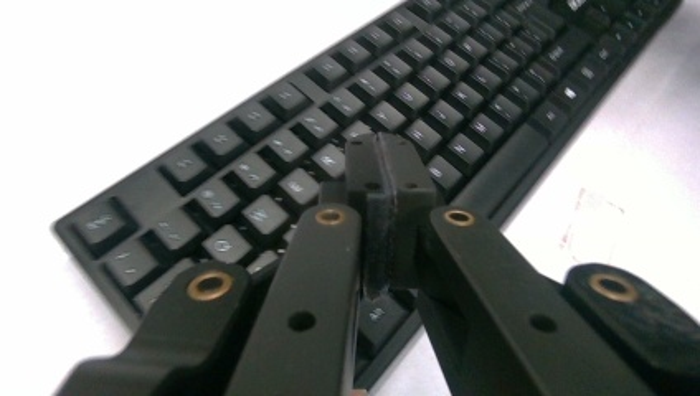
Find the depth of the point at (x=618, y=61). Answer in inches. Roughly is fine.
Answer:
Somewhere near 9 in.
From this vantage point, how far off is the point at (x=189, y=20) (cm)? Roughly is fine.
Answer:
It's 22 cm away.
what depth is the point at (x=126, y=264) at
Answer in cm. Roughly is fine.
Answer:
Looks like 13 cm.
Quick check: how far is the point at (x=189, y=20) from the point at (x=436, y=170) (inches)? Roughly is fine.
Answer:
It's about 7 in.
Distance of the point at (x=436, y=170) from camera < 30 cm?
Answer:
Yes
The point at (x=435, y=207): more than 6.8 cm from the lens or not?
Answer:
Yes
